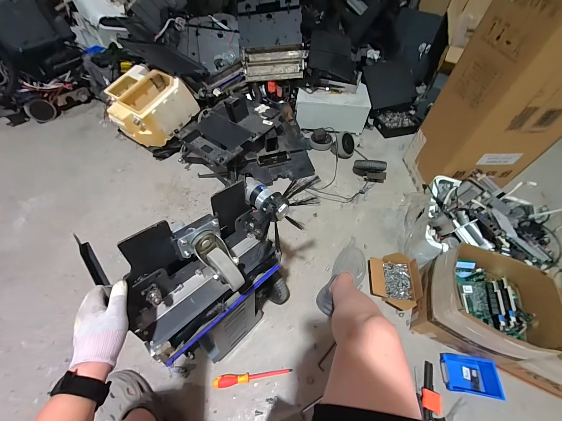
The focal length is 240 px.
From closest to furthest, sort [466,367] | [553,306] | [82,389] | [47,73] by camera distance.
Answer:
1. [82,389]
2. [553,306]
3. [466,367]
4. [47,73]

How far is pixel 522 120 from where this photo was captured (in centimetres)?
83.3

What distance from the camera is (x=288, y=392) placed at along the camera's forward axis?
2.517 ft

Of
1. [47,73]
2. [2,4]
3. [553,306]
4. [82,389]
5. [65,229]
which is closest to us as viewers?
[82,389]

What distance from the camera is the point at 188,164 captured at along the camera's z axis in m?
1.390

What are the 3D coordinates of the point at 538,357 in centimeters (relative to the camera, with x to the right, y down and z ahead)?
(68.7, 39.4, 64.0)

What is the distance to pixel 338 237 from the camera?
111.7cm

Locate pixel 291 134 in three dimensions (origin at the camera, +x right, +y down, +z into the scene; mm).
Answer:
(58, -436, 1368)

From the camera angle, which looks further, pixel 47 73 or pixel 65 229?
pixel 47 73

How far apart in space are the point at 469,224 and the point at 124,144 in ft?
5.928

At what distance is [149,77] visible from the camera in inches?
54.99

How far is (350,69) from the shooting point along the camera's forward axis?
1476 millimetres

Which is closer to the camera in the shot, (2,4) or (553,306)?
(553,306)

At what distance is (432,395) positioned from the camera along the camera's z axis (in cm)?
76.0

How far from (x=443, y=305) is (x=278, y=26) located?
1707mm

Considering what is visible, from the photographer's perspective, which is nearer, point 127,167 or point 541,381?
point 541,381

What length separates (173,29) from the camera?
1.604m

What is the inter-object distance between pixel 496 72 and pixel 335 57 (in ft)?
3.018

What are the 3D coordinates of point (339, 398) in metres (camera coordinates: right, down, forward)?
(0.105, 0.336, 0.427)

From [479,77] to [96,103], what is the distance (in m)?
2.273

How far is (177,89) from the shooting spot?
1319 millimetres

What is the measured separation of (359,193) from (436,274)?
21.70 inches

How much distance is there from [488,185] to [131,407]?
56.38 inches
